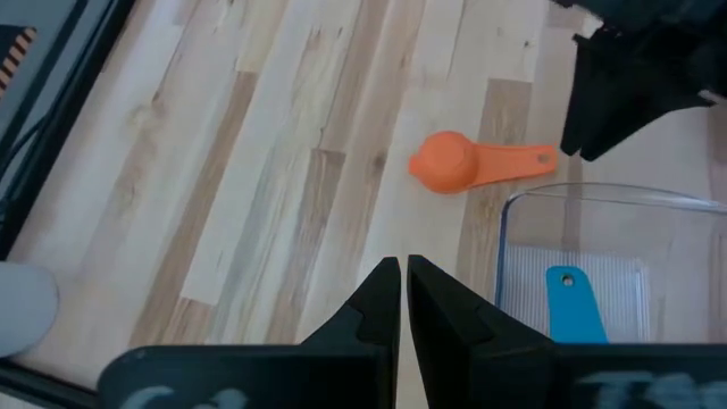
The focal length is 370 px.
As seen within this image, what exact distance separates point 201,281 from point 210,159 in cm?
13.7

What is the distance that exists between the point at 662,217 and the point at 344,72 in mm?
353

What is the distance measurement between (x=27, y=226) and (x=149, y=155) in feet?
0.54

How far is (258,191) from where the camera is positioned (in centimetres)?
39.8

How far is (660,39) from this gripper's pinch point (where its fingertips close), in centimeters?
21.8

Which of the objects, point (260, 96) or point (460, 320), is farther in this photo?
point (260, 96)

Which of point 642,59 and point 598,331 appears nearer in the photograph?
point 642,59

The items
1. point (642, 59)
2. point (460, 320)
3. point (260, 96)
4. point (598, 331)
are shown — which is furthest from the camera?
point (260, 96)

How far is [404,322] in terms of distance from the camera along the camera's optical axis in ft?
1.09

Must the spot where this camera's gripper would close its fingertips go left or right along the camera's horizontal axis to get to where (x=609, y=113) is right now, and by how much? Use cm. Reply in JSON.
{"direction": "right", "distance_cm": 16.1}

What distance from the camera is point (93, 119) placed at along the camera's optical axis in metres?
0.46

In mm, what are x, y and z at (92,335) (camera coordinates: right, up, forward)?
(-285, -132, 378)

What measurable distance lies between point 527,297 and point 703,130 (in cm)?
23.8

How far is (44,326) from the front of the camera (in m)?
0.38

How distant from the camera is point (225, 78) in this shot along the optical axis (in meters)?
0.45

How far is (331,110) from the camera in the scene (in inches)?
16.34

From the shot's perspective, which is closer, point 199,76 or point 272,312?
point 272,312

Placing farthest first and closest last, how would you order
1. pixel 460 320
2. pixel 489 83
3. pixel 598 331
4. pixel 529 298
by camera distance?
pixel 489 83 > pixel 529 298 > pixel 598 331 > pixel 460 320

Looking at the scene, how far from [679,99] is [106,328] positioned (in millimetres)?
535

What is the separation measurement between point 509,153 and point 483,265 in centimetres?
11.5

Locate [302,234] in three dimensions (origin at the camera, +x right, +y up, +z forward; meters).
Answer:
(-0.066, -0.027, 0.377)

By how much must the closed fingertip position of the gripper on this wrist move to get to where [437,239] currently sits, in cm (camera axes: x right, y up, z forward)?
(5.8, -1.1, 24.7)

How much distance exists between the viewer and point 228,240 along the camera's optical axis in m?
0.39

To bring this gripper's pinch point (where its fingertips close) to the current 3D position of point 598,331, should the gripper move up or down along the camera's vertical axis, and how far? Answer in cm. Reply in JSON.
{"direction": "down", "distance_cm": 6.6}

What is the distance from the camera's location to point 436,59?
0.41 metres

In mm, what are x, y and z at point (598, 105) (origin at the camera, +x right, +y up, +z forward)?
(154, 69, 242)

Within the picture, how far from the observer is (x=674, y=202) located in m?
0.34
